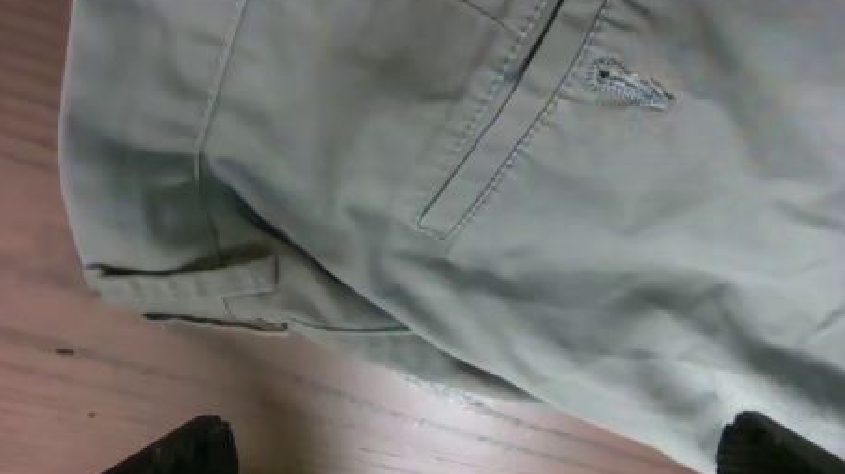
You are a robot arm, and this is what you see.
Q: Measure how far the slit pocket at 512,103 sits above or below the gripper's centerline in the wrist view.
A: 2.7 cm up
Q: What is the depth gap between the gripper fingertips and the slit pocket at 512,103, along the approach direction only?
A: 11.0 cm
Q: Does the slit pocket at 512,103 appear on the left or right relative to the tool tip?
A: Right
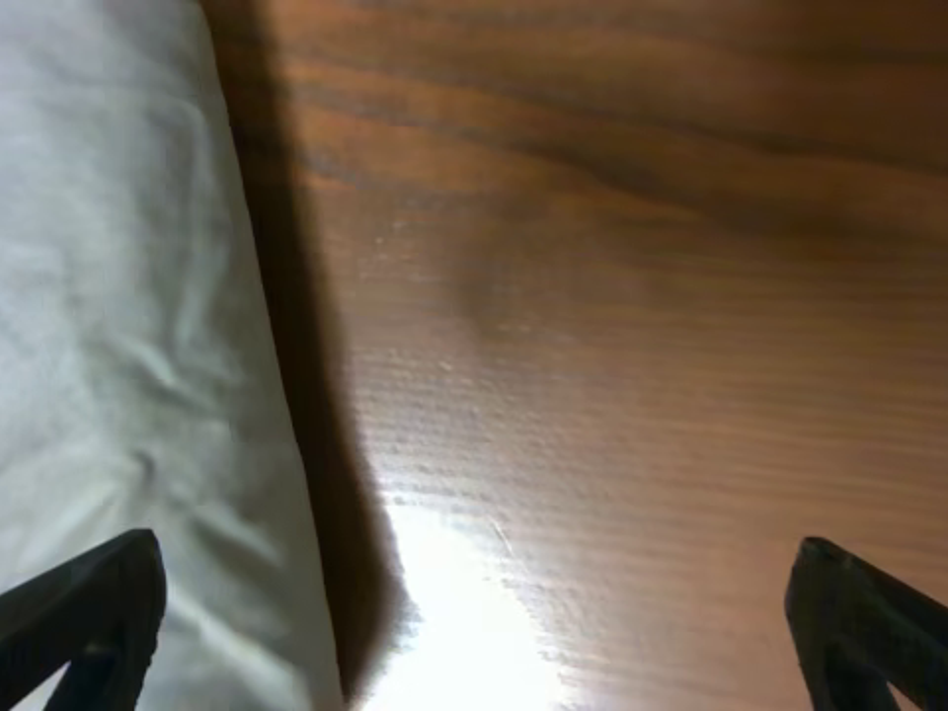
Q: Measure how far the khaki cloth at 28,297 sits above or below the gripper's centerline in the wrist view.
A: 0.7 cm up
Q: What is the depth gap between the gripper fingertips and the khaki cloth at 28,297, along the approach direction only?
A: 10.8 cm
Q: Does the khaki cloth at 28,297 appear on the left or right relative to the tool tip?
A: Left
